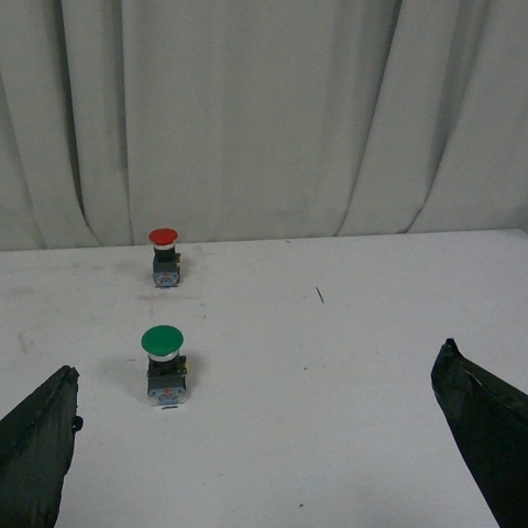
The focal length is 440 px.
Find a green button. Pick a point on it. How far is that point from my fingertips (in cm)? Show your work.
Where the fingertips would meet: at (238, 367), depth ≈ 10.0 cm
Green button: at (163, 340), depth ≈ 39.1 cm
Ahead = object depth - fingertip depth = 39.1 - 10.0 = 29.1 cm
Right of the fingertips ≈ -4.5 cm
Down from the fingertips ≈ 4.1 cm
Total distance = √(ahead² + right² + down²) = √(29.1² + (-4.5)² + 4.1²) = 29.7 cm
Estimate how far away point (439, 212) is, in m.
0.696
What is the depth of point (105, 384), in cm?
45.4
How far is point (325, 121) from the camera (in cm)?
59.4
